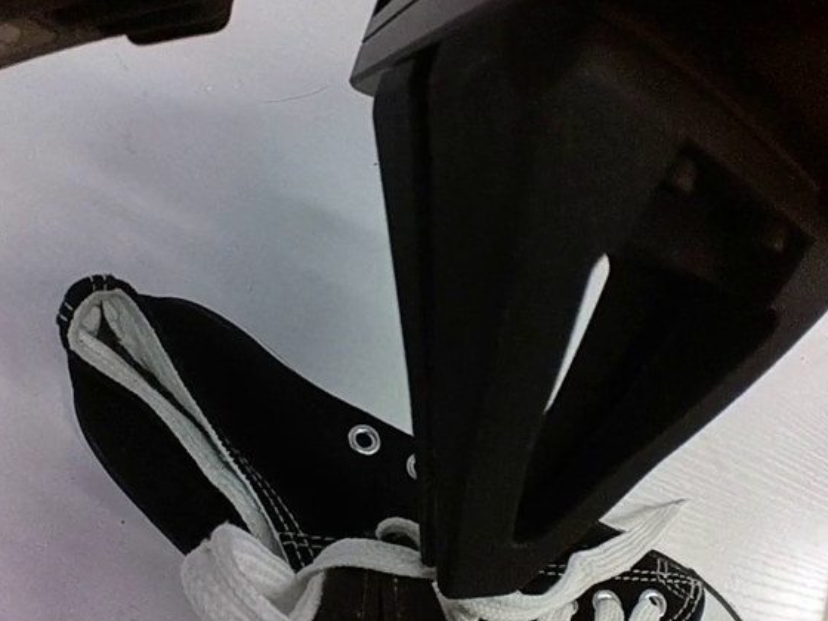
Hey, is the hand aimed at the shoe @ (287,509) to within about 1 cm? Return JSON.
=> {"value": false}
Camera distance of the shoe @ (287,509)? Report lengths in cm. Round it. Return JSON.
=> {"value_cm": 11}
